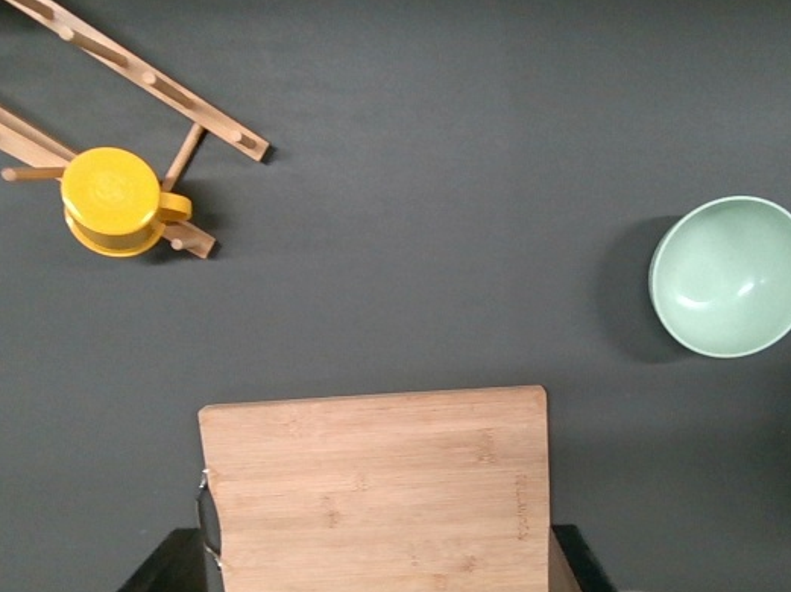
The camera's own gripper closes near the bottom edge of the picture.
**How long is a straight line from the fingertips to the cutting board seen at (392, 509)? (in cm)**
About 42.3 centimetres.

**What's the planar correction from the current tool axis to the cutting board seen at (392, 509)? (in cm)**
Left: 1.3 centimetres / down: 13.7 centimetres.

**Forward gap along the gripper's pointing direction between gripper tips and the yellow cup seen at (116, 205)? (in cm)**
About 28.6 centimetres.

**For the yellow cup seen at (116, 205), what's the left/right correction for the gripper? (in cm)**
Left: 21.4 centimetres.

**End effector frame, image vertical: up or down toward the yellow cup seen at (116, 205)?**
Up.

